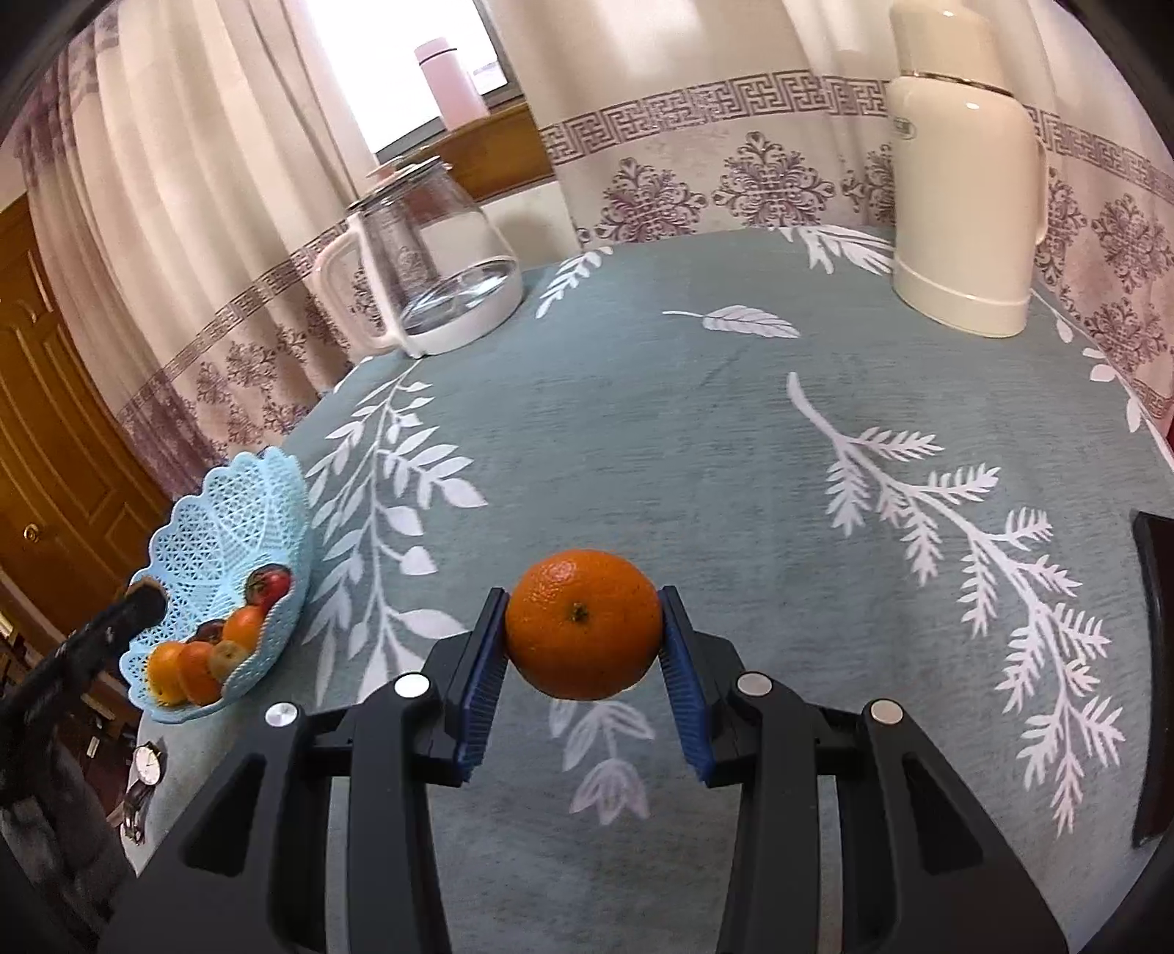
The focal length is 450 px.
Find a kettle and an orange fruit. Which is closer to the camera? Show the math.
Kettle: pixel (442, 273), depth: about 41.6 cm
Orange fruit: pixel (585, 630), depth: about 9.7 cm
Depths: 9.7 < 41.6
Answer: orange fruit
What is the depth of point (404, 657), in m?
0.195
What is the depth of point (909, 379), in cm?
20.7
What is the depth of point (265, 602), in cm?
20.9
